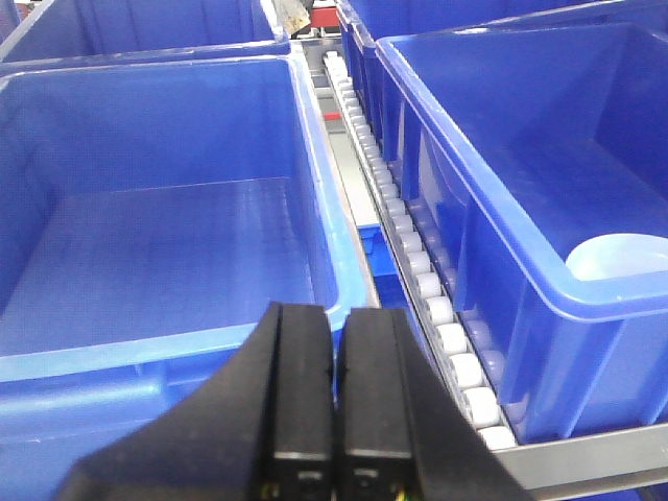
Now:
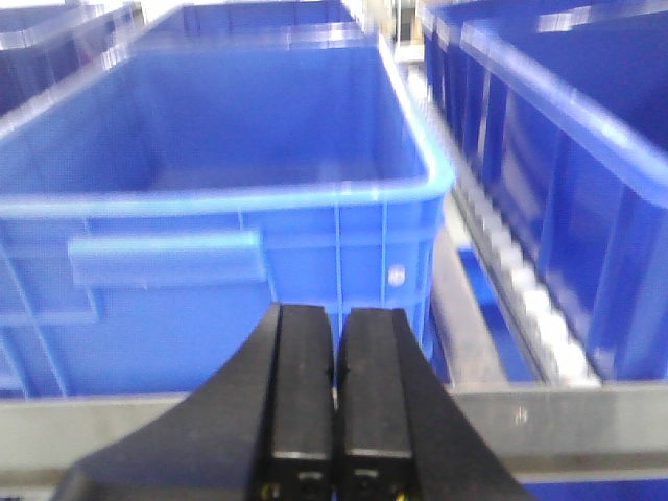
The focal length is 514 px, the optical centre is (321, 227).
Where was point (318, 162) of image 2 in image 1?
[236, 177]
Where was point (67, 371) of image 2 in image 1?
out of view
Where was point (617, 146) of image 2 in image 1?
[521, 239]
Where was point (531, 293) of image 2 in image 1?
[449, 329]
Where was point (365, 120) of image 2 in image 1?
[282, 134]
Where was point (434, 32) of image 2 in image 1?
[350, 26]
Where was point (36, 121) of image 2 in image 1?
out of view
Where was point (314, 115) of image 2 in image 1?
[227, 131]
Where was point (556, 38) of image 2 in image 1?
[470, 41]
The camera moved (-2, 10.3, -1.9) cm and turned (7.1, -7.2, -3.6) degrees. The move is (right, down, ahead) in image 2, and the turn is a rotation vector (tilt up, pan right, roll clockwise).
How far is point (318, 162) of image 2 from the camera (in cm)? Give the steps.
Match in image 1: (236, 177)
Lens distortion: small
Without the rotation = (236, 177) rotated by (-7.1, 7.2, 3.6) degrees = (303, 238)
Disparity in y = 238 - 162 = 76 px
Pixels from centre = 238 - 227 = 11 px
Depth = (focal length * move down - pixels from centre * move ahead) / disparity = (514 * 10.3 - 11 * (-1.9)) / 76 = (5294.2 - (-20.9)) / 76 = 5315.1 / 76 = 69.9 cm
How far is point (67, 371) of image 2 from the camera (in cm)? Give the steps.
Match in image 1: out of view, so can't triangulate
Depth by eye ~ 34.4 cm
